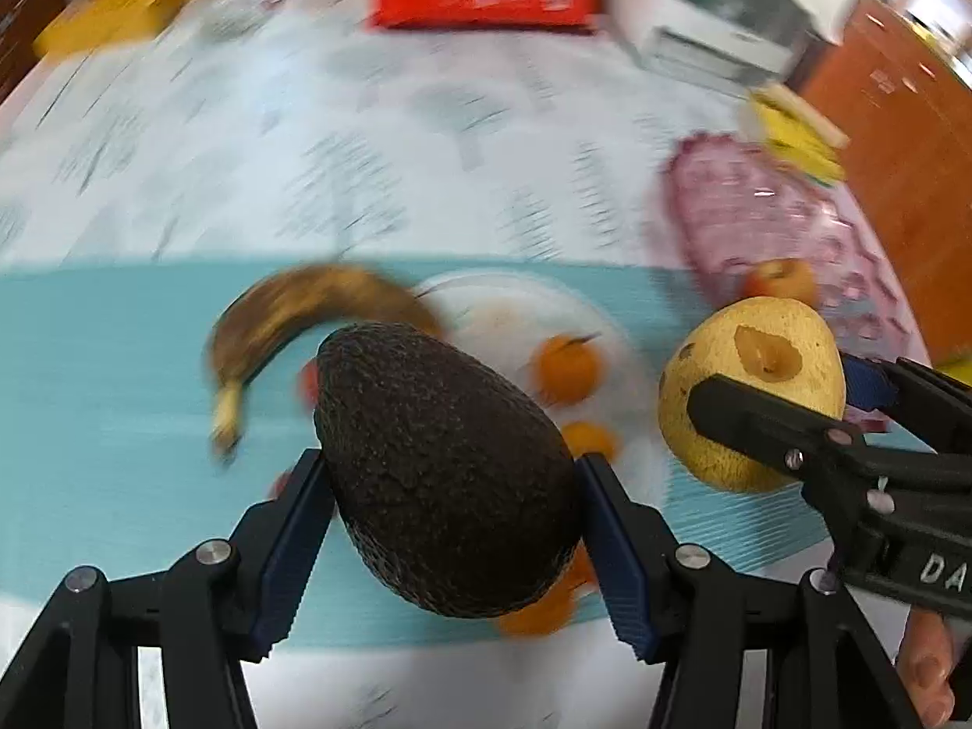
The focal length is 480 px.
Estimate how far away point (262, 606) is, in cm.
6.7
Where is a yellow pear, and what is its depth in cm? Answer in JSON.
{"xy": [768, 343], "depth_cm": 12.7}
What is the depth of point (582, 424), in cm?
24.5
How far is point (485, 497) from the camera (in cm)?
9.1
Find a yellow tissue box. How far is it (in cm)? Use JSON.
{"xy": [126, 12], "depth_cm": 37.4}
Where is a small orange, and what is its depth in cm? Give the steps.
Position in the image: (568, 364)
Edge pixels: (563, 334), (576, 402)
Size in pixels = √((576 - 563)² + (402 - 334)²) = 69 px
Real size ≈ 3.9 cm
Depth = focal length · real size / size in pixels = 480 · 3.9 / 69 = 27.1 cm
